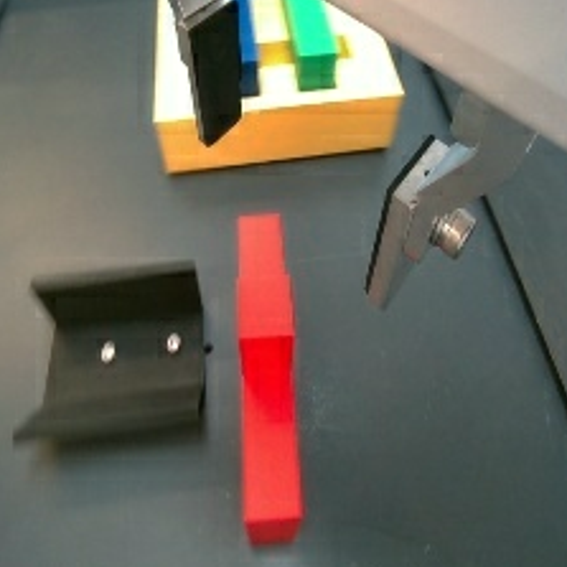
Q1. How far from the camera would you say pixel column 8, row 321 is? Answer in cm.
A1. 32.1 cm.

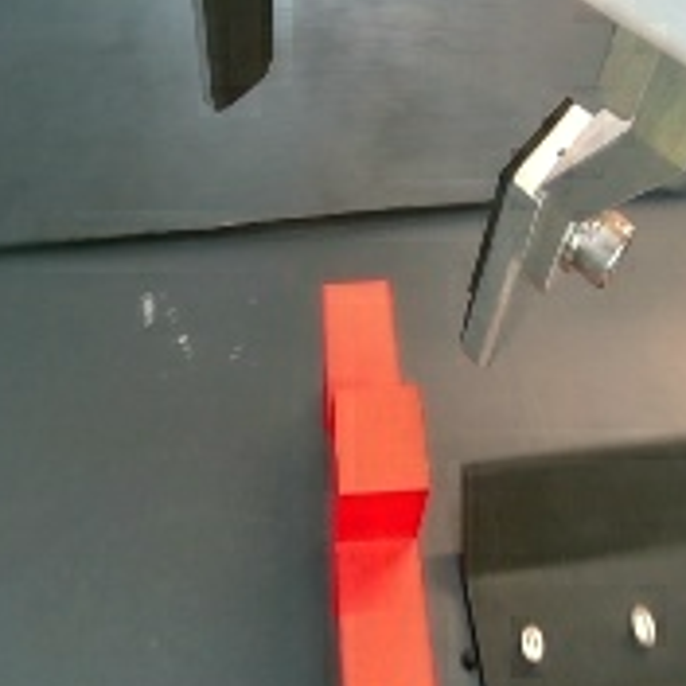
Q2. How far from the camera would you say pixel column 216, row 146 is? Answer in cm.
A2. 36.6 cm.

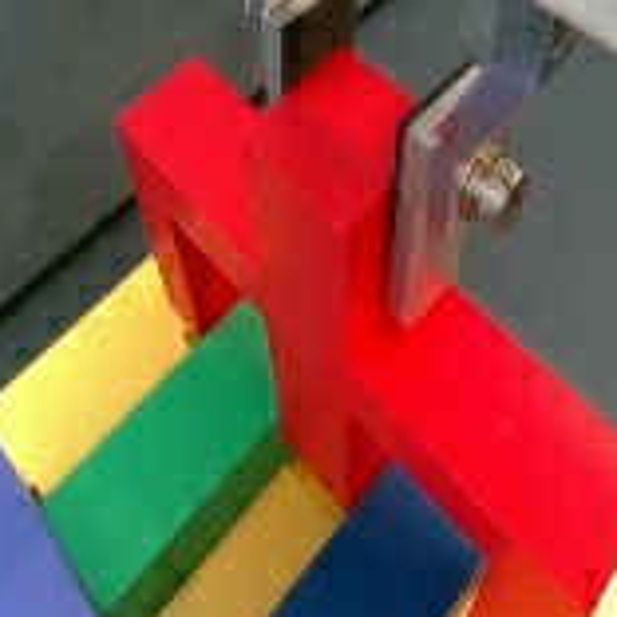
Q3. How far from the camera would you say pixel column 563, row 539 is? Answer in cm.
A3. 13.0 cm.

